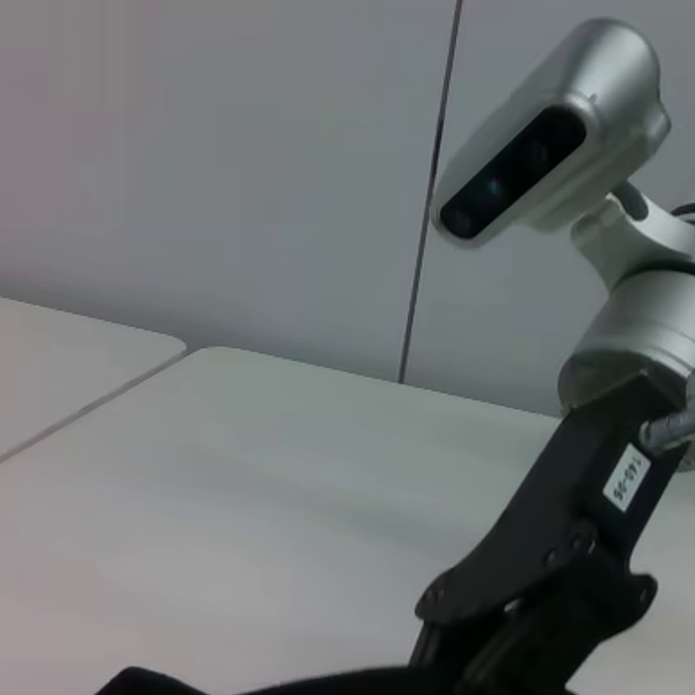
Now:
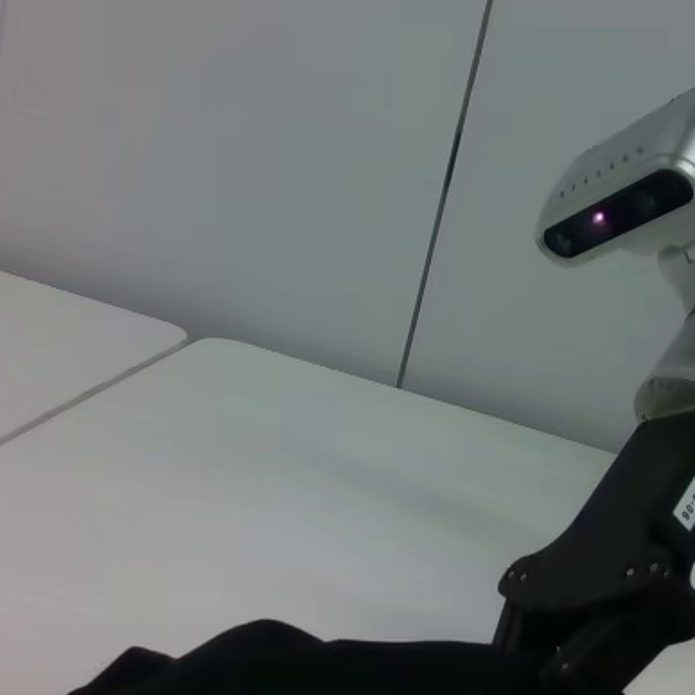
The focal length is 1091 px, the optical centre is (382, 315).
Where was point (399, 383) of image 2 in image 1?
[401, 377]
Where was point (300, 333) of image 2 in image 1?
[298, 337]
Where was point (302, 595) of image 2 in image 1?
[305, 585]
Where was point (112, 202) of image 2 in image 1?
[103, 220]
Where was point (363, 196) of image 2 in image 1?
[350, 197]
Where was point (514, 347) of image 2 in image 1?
[510, 336]
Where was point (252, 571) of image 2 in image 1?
[255, 566]
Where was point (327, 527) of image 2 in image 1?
[329, 519]
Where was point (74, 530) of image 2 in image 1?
[77, 537]
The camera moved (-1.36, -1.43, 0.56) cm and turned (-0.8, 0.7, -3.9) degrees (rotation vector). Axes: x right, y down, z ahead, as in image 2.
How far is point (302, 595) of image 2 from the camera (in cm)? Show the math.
Match in image 1: (305, 585)
Lens distortion: small
Without the rotation = (305, 585) rotated by (0.8, -0.7, 3.9) degrees = (274, 563)
Shift in y = 563 − 595 = -32 px
Pixels from centre = 563 − 315 = 248 px
Depth = (focal length × move down − pixels from centre × move ahead) / shift = (1091 × (-1.43) − 248 × 0.56) / (-32) = (-1560.13 − 138.88) / (-32) = -1699.01 / (-32) = 53.1 cm
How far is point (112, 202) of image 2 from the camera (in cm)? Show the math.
Match in image 1: (103, 220)
Lens distortion: small
Without the rotation = (103, 220) rotated by (0.8, -0.7, 3.9) degrees = (96, 185)
Shift in y = 185 − 202 = -17 px
Pixels from centre = 185 − 315 = -130 px
Depth = (focal length × move down − pixels from centre × move ahead) / shift = (1091 × (-1.43) − (-130) × 0.56) / (-17) = (-1560.13 − (-72.8)) / (-17) = -1487.33 / (-17) = 87.5 cm
